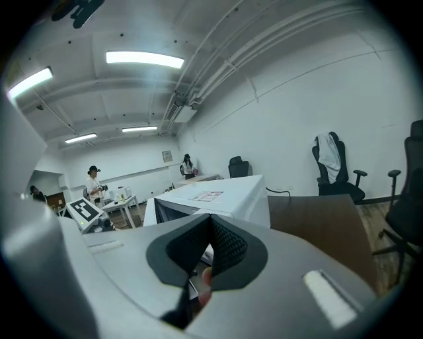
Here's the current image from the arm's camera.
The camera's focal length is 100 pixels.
Input: At what distance from the camera does the spot at pixel 230,166 appear? Reply in plain English.
Output: 2.28 metres or so.
Input: From this vantage point, how far off is the spot at pixel 142,112? Reply in plain English.
Output: Depth: 2.85 metres.
Input: Give me the depth of the spot at pixel 169,166. Reply in plain English.
Output: It's about 4.76 metres away.
Input: What's nearer the camera in this picture, the spot at pixel 185,129 or the microwave at pixel 225,195? Reply in plain English.
Output: The microwave at pixel 225,195, it seems.
Input: what is distance between the microwave at pixel 225,195 and the spot at pixel 147,91
Reply in plain English.
Output: Just about 3.36 metres.
Input: Do you think the spot at pixel 301,147 or the spot at pixel 147,91 is closer to the camera? Reply in plain English.
Output: The nearer one is the spot at pixel 301,147.
